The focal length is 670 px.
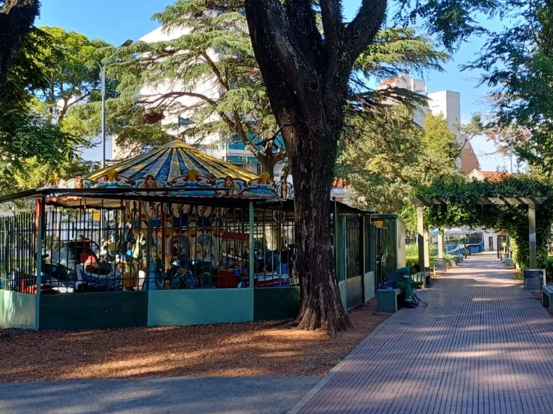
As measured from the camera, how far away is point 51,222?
547 inches

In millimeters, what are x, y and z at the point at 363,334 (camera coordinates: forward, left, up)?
(11529, -1507, -2216)

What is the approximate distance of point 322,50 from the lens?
39.6ft

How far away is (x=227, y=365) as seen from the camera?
9.10 meters

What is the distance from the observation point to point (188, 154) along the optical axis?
573 inches

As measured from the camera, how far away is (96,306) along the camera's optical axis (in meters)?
13.1

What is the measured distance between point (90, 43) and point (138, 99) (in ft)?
40.6

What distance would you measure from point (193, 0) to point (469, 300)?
40.5ft

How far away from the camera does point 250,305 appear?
13.5m

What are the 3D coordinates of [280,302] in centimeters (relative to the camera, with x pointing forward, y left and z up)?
(1368, -9, -195)

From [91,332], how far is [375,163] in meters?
21.8

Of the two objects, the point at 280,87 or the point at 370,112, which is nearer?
the point at 280,87

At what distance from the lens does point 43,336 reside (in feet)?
40.0

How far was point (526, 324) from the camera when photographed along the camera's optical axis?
12.6 m

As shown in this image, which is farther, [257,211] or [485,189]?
[485,189]

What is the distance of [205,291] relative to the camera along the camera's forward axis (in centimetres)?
1341

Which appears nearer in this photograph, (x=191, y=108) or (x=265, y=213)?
(x=265, y=213)

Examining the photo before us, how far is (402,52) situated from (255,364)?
14.1 meters

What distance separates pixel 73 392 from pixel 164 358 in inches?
86.0

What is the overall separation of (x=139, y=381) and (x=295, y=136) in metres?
5.32

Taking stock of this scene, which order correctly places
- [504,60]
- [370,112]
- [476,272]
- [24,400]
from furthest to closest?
[476,272] > [370,112] > [504,60] > [24,400]

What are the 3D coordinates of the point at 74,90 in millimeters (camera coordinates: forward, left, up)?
(32179, 9512, 5524)

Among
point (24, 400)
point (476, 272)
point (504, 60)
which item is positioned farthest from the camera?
point (476, 272)
